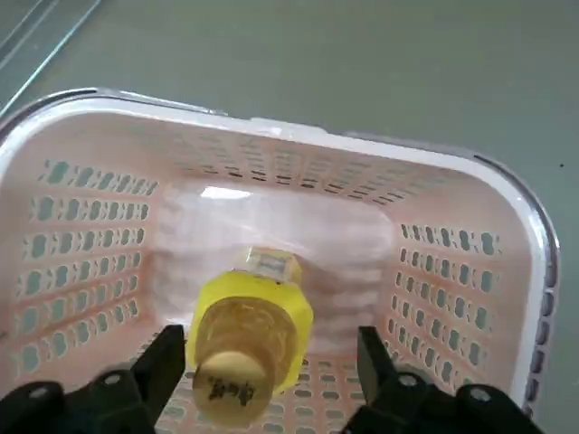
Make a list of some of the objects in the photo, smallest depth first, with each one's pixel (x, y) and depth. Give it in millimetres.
yellow bottle: [247, 344], 134 mm
pink plastic basket: [116, 209], 274 mm

